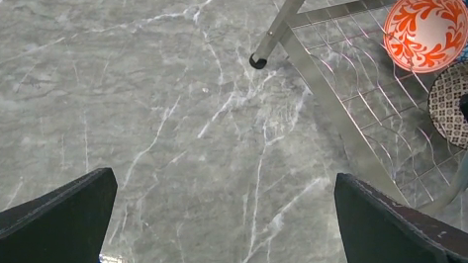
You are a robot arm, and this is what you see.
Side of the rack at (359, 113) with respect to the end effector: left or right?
right

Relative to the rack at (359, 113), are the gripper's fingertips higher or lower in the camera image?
lower

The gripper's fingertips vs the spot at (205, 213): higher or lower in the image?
higher

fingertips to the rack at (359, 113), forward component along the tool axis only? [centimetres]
around 29.0 cm

